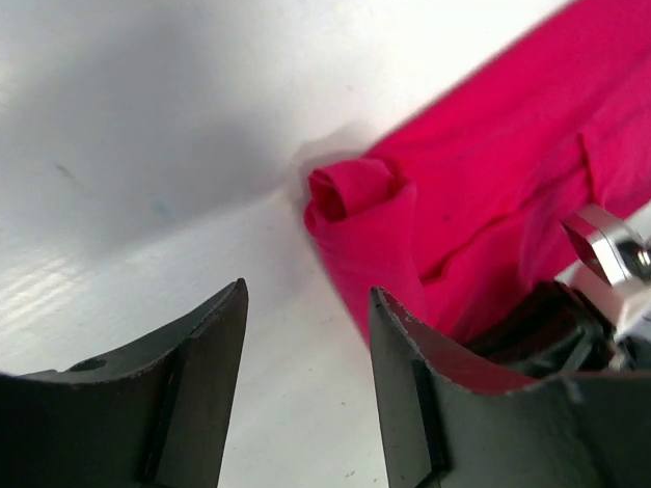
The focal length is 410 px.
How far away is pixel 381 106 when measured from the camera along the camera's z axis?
20.8 centimetres

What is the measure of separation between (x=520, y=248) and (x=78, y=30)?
0.312 meters

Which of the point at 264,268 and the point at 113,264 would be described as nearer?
the point at 113,264

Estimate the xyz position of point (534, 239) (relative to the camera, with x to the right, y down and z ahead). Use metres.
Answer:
(0.173, -0.004, 0.335)

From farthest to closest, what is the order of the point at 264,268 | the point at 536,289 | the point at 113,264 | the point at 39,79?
the point at 536,289 > the point at 264,268 > the point at 113,264 > the point at 39,79

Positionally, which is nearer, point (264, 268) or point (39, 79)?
point (39, 79)

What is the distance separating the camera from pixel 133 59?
0.466 ft

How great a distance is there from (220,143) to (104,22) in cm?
5.7

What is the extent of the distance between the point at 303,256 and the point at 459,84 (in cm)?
13.3

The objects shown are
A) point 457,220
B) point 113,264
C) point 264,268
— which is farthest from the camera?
point 457,220

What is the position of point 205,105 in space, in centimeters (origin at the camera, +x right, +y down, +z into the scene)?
(-4.8, -5.5, 16.1)

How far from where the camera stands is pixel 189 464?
0.088 metres

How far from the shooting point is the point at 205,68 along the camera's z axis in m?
0.156

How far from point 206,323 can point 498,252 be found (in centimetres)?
26.6

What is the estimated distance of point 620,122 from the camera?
32.8cm

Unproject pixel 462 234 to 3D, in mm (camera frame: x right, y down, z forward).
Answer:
(94, -7, 279)

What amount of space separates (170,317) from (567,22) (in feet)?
0.962

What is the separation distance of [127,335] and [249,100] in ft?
0.382

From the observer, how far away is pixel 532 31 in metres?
0.247

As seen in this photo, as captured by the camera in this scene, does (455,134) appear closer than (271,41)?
No

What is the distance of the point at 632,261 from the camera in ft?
0.788

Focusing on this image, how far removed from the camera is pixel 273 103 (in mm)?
176

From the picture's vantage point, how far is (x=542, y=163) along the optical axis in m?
0.300
